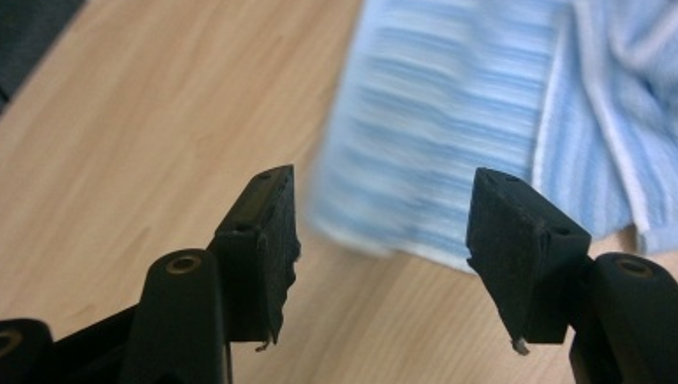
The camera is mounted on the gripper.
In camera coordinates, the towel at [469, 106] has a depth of 242 millimetres.
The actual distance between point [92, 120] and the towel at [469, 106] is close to 295 millimetres.
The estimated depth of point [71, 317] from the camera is 290 millimetres.
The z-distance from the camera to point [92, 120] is 315 millimetres.
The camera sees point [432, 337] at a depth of 229 millimetres.
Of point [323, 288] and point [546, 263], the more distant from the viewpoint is point [323, 288].
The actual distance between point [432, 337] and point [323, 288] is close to 74 millimetres.
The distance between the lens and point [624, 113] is 219 millimetres.
